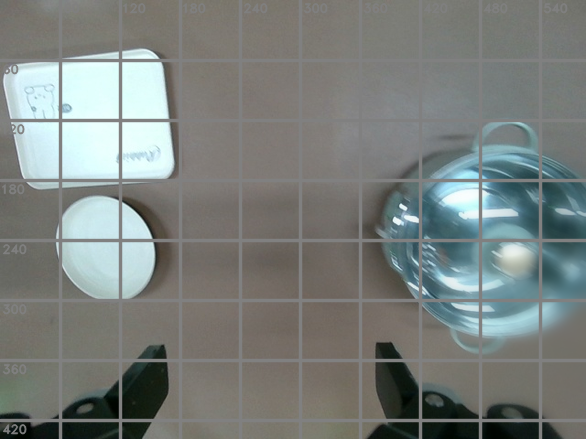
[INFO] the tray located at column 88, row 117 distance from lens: 63 centimeters.
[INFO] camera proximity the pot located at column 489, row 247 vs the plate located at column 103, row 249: The pot.
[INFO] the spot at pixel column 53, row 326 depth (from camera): 72 centimeters.
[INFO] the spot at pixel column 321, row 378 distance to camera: 65 centimeters.
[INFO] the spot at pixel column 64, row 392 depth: 75 centimeters.
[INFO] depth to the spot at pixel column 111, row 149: 63 centimeters.
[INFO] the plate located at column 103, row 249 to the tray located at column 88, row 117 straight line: 24 centimeters.
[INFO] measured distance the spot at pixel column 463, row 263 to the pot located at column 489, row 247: 12 centimeters.
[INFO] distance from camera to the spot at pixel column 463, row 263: 52 centimeters.
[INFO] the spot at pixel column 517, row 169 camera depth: 46 centimeters.
